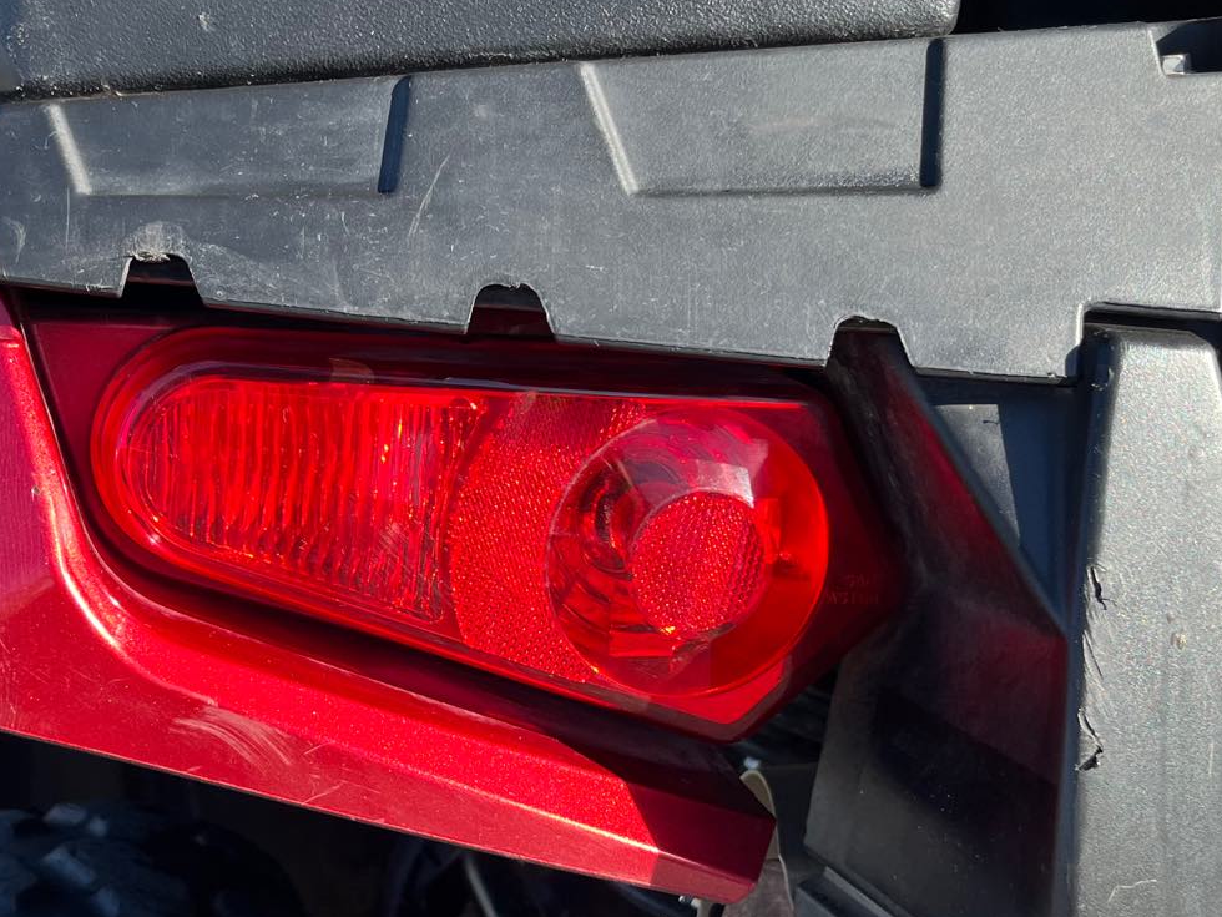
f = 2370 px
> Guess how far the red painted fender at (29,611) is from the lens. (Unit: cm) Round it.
73 cm.
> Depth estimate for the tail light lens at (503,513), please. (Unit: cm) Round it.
73 cm.
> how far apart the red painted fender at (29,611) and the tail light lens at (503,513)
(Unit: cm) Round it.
15 cm.
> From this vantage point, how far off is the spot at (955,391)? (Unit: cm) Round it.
69 cm.
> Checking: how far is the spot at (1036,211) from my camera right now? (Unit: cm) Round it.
69 cm.
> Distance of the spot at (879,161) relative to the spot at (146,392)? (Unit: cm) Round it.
23 cm.
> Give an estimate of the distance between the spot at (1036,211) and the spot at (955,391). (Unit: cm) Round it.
6 cm.
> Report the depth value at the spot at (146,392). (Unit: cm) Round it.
74 cm.
